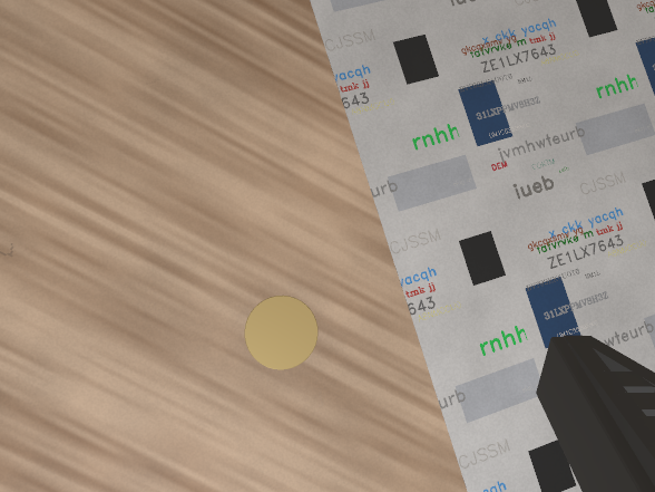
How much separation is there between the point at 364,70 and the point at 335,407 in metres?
0.118

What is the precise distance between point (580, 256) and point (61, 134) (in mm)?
186

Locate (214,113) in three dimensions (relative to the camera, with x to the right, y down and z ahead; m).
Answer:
(-0.039, -0.046, 0.183)

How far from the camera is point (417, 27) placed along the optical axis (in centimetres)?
19.6

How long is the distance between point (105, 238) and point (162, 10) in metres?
0.081

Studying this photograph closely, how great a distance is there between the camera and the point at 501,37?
200 mm

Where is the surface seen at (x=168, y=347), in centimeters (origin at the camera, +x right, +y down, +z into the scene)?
(-5.2, 3.3, 17.3)

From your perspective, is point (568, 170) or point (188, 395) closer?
point (188, 395)

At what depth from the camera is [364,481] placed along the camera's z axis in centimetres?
17.7

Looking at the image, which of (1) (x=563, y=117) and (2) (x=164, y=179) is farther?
(1) (x=563, y=117)

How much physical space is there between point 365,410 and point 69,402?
9.5 centimetres

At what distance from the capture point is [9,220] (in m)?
0.171

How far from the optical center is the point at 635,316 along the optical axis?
195 millimetres

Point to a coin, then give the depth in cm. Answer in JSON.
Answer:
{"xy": [281, 333], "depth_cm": 17.6}

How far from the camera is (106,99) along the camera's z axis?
0.588 ft

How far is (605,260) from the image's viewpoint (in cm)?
19.6

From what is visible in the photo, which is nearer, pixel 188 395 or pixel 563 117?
pixel 188 395

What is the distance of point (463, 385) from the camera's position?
0.184 m
